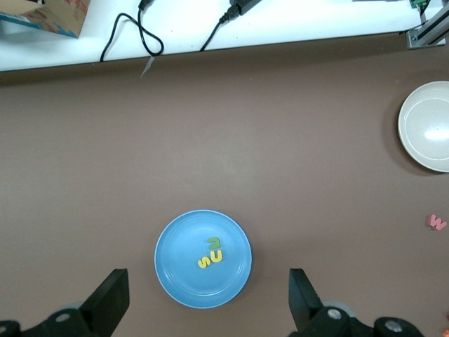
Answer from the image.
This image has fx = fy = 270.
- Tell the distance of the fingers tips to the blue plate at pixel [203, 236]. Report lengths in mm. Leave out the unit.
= 420
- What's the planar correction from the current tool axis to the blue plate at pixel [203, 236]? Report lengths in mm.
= 39 left; 112 down
